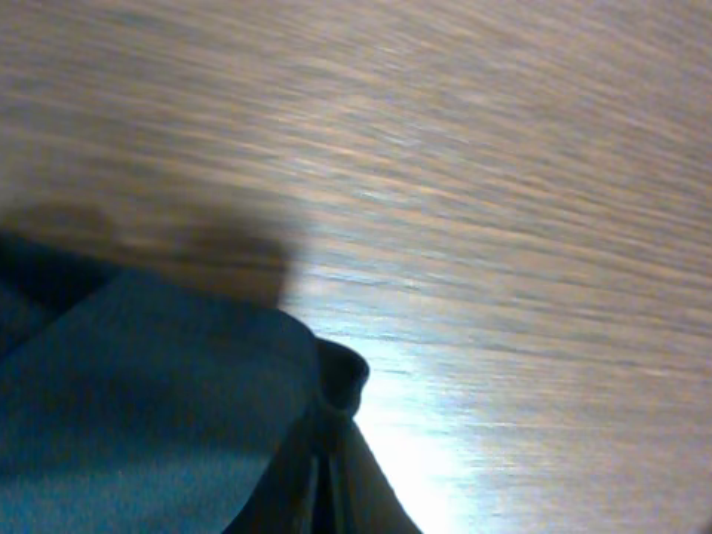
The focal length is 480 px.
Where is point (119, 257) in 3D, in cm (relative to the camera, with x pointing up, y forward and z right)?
(0.2, 9.5, -4.8)

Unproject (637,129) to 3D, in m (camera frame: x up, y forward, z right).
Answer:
(0.038, 0.136, 0.077)

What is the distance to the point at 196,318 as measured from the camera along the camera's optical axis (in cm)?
10.1

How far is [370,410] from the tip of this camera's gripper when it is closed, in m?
0.031

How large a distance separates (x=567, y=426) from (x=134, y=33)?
15.4 centimetres

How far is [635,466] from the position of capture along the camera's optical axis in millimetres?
165

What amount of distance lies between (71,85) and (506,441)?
0.459ft

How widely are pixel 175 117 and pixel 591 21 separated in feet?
0.343

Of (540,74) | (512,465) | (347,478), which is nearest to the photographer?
(347,478)

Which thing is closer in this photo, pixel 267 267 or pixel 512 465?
pixel 267 267

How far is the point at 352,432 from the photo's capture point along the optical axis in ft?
0.272

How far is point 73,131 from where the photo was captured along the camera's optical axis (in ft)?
0.287

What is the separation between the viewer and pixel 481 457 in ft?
0.459

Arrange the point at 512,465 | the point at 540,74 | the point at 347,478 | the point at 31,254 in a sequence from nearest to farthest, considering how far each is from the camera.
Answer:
the point at 347,478
the point at 31,254
the point at 540,74
the point at 512,465

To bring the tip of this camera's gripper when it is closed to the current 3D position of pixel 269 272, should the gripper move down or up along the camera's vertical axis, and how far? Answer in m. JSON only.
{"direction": "up", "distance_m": 0.033}

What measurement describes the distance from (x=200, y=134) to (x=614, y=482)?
0.166 metres

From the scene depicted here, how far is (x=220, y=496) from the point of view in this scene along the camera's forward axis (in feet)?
0.344

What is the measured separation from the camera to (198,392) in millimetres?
101

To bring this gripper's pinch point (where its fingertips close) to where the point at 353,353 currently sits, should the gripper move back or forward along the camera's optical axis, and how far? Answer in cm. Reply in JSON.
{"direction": "forward", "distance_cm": 2.3}

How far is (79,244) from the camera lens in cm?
9.2

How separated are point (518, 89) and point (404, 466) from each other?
0.333ft

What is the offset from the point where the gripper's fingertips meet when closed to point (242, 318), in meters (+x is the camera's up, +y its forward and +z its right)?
(0.023, 0.010, -0.018)

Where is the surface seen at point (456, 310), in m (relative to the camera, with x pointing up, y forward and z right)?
(-0.011, 0.127, 0.026)

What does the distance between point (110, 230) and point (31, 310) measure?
2.1 centimetres

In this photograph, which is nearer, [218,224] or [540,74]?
[218,224]

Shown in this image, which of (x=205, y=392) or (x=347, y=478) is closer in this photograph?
(x=347, y=478)

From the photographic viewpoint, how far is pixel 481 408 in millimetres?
136
